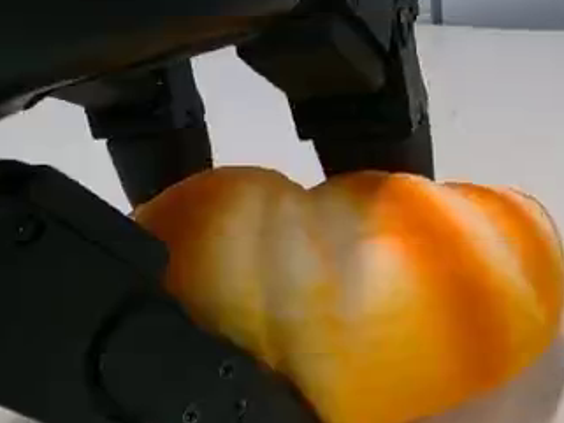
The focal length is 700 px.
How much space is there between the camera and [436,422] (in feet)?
0.47

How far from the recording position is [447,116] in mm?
295

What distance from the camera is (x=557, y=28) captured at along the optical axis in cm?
40.9

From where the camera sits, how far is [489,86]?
12.70 inches

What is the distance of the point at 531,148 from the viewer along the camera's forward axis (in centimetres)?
25.3

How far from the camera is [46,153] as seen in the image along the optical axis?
33.6 cm

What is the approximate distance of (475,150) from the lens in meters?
0.26

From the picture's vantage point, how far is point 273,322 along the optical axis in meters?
0.12
